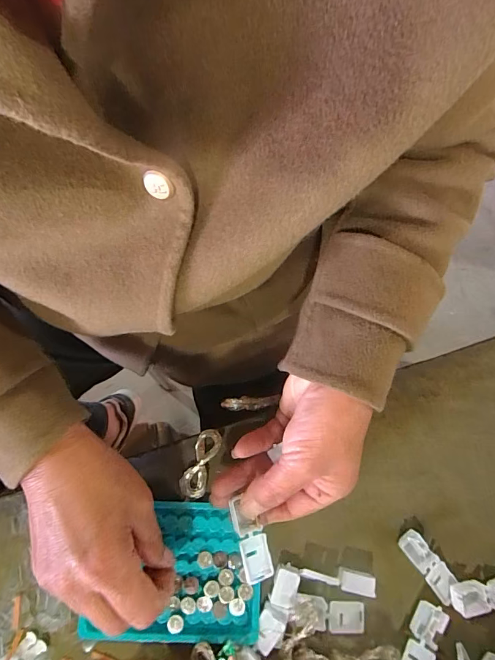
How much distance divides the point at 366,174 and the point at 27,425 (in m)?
0.237

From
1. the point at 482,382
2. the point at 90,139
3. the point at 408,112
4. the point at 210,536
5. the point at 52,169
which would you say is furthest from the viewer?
the point at 482,382

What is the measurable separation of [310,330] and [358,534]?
170 mm

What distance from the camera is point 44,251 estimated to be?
0.732 feet

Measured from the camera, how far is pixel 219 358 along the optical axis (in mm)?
427

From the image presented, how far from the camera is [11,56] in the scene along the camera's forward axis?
0.109 metres

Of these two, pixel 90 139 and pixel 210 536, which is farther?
pixel 210 536

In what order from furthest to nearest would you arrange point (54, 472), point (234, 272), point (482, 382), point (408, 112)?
point (482, 382) → point (54, 472) → point (234, 272) → point (408, 112)

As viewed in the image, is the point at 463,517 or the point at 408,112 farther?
the point at 463,517

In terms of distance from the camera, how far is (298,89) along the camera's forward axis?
0.165 meters

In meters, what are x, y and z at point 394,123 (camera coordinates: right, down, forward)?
(0.059, -0.083, 0.155)

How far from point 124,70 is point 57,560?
257 mm

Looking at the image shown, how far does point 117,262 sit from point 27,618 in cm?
27.1

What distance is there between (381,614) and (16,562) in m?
0.278

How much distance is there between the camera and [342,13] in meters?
0.146

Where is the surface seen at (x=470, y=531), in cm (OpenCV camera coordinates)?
(17.6, 15.9, 30.2)

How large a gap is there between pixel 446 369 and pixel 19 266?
33.2 centimetres

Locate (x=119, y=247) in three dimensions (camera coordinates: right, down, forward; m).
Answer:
(-0.073, -0.047, 0.218)

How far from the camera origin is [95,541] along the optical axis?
22.2cm

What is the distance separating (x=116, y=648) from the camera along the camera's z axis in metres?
0.280

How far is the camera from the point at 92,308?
22.3 centimetres

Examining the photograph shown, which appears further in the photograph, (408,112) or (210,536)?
(210,536)

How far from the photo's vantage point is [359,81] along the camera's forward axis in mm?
154
